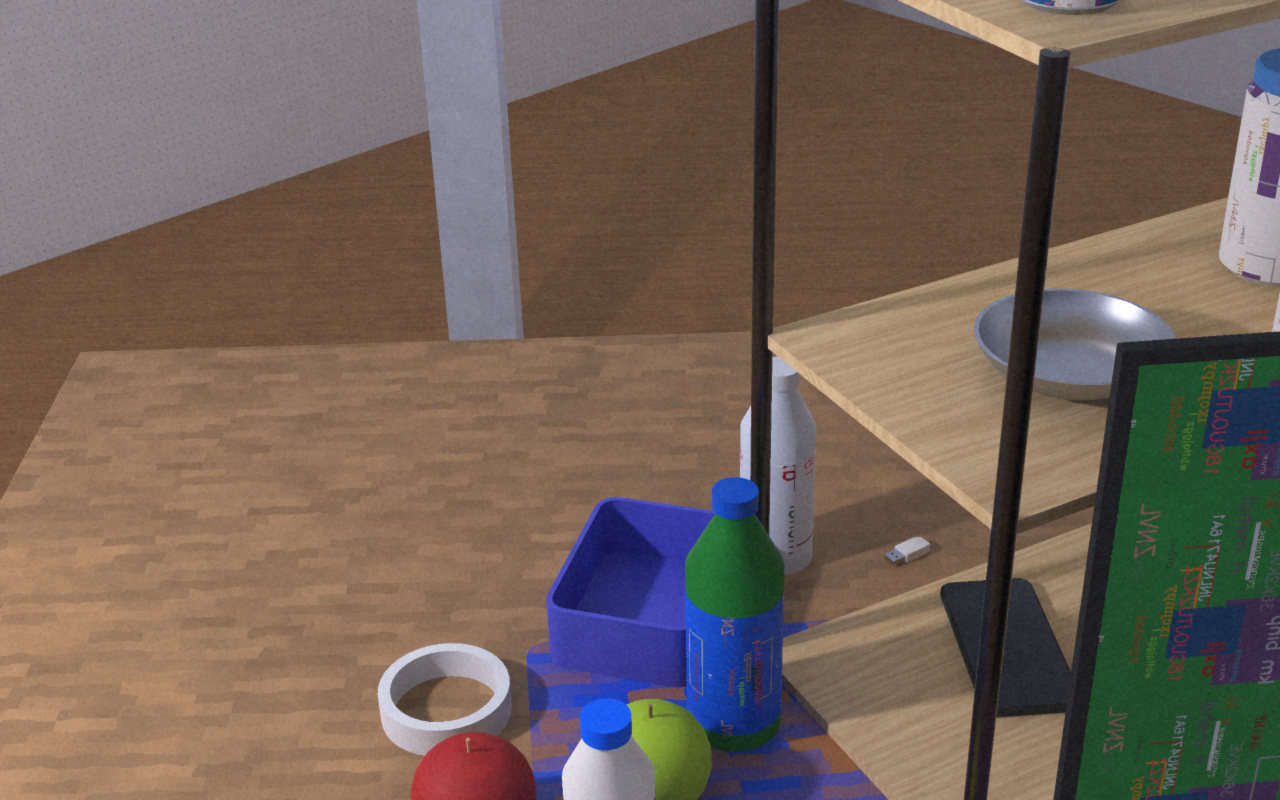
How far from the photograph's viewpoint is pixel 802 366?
1.07 m

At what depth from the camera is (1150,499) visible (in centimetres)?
81.2

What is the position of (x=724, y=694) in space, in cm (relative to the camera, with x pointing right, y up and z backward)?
(5.7, -19.9, -113.9)

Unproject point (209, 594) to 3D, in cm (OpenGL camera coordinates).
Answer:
(-34.0, -15.4, -133.2)

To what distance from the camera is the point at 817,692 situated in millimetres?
1201

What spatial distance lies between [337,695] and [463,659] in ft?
0.31

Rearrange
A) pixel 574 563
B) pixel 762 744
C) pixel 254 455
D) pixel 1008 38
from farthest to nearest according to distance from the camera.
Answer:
1. pixel 254 455
2. pixel 574 563
3. pixel 762 744
4. pixel 1008 38

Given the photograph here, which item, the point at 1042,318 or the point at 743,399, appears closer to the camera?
the point at 1042,318

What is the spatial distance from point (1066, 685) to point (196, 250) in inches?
95.79

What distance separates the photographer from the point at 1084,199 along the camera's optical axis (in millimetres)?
3366

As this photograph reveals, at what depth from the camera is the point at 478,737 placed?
1.08 m

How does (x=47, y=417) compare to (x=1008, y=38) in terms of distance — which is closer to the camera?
(x=1008, y=38)

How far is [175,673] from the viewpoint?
1252 mm

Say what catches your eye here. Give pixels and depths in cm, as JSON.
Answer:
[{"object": "bottle", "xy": [735, 623], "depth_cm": 110.6}]

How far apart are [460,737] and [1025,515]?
39.3cm

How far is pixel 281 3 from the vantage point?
3.39 metres

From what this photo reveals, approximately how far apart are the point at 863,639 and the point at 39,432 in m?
0.79

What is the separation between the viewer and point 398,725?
1166 millimetres
